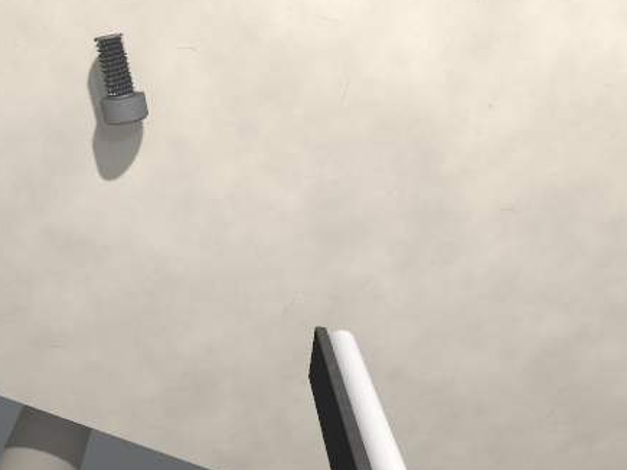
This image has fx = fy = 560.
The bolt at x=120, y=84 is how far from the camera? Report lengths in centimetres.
35.1 cm

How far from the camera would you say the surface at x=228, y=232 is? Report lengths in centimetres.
43.3 cm

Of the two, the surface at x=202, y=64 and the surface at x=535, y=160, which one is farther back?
the surface at x=535, y=160

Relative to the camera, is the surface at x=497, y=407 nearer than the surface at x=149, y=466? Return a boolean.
true

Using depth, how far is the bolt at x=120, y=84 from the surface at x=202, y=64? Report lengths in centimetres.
6.0 cm

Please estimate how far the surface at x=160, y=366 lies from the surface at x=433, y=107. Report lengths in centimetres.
30.7 cm

